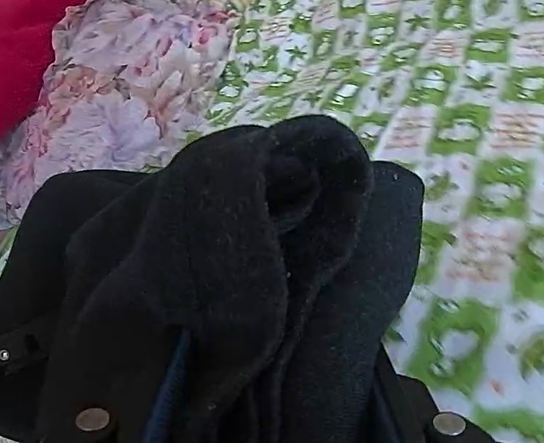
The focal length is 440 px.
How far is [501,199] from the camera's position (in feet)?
0.74

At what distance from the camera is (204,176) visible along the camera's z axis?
0.12 m

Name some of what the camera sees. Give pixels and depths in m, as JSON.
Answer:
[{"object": "pants", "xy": [245, 296], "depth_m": 0.108}]

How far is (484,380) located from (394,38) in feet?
1.06

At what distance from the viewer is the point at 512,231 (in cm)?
20.7

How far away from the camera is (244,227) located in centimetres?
11.0

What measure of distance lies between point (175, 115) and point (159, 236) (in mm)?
454

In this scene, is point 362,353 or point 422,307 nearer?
point 362,353

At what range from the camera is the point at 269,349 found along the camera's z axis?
0.10 m

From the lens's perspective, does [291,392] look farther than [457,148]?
No

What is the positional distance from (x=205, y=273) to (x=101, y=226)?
77 mm

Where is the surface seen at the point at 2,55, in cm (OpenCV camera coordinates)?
(-37.7, -23.2, 50.7)

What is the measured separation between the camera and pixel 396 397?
9.6 centimetres

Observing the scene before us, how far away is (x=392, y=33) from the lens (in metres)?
0.39

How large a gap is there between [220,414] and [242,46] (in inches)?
19.90

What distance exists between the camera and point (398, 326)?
0.704 feet

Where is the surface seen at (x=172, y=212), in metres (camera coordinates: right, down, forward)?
(-0.027, -0.002, 0.120)

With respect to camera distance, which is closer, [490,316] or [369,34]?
[490,316]
